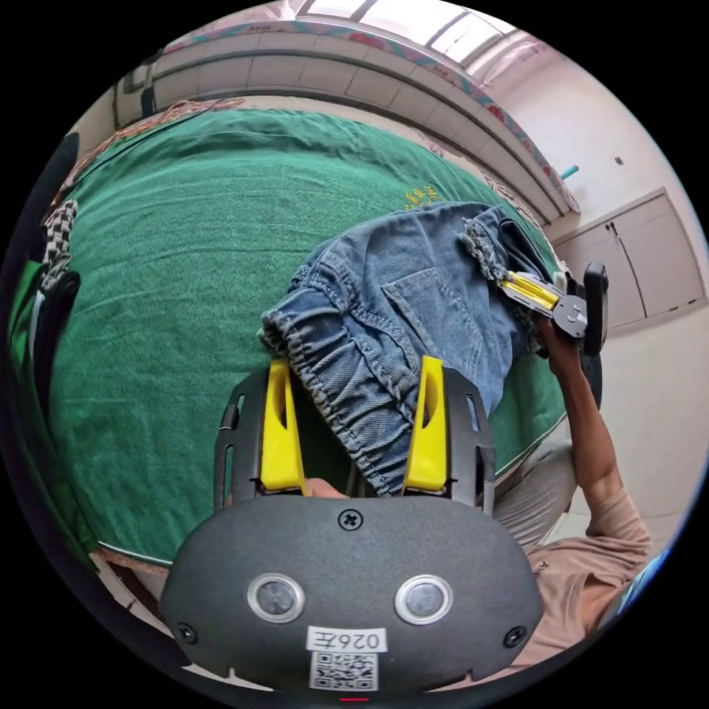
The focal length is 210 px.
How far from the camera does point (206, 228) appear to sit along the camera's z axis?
0.188 meters

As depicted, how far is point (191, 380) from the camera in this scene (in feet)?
0.548

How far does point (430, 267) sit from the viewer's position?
27.8 cm

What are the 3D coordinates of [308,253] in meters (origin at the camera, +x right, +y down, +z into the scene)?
(-0.059, -0.133, 0.232)

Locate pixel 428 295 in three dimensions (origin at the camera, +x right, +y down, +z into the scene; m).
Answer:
(0.099, -0.089, 0.263)

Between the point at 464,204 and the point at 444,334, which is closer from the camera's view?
the point at 444,334

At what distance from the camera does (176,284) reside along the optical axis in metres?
0.171

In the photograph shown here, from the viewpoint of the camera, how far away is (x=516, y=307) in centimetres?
33.5

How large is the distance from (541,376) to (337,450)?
1.812 ft

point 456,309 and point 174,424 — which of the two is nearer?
point 174,424

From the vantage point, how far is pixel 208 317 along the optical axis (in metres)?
0.182

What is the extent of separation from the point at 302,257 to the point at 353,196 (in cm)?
16.2

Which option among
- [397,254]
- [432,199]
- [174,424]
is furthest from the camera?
[432,199]

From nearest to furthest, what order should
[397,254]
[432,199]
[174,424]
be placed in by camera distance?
[174,424] < [397,254] < [432,199]

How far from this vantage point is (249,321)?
0.646ft

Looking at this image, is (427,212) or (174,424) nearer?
(174,424)

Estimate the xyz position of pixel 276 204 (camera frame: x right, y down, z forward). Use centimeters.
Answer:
(-11.0, -21.8, 22.7)

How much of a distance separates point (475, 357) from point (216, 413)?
1.115 feet

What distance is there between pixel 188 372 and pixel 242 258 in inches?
5.48

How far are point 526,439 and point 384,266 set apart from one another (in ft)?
1.523

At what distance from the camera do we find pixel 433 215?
1.005ft

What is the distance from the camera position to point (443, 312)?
0.277m

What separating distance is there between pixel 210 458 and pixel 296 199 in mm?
343
